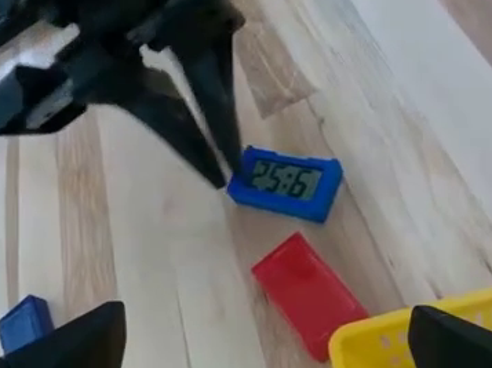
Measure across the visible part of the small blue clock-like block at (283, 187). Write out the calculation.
Real size ≈ 3.5 cm
Endpoints: (277, 212), (291, 156)
Size in pixels = sqrt((291 - 277)^2 + (212 - 156)^2) = 58 px
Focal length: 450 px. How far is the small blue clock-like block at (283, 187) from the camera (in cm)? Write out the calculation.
Distance from the camera = focal length * real size / size in pixels = 450 * 3.5 / 58 = 27.2 cm
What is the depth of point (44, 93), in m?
0.227
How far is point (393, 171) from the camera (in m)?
0.253
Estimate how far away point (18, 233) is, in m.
0.373
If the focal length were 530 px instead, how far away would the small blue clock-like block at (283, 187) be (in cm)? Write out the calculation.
Distance from the camera = focal length * real size / size in pixels = 530 * 3.5 / 58 = 32.0 cm
